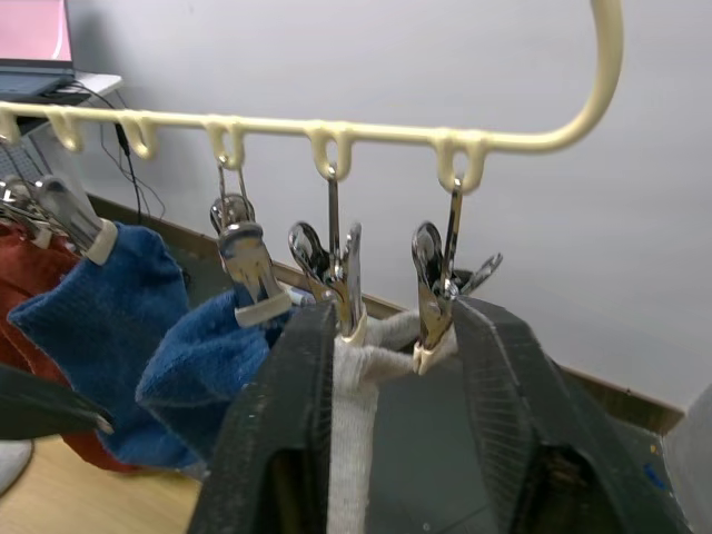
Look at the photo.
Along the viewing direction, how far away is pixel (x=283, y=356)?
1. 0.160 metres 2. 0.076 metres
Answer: 2
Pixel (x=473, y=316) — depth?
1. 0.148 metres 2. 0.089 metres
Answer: 2
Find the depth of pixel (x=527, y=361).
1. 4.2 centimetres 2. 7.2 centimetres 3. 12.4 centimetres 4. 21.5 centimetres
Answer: 2
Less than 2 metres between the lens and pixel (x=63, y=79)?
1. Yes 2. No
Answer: 1
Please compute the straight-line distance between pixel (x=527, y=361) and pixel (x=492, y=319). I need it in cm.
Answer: 1.3 centimetres
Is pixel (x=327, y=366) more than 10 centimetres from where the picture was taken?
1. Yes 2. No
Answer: 2
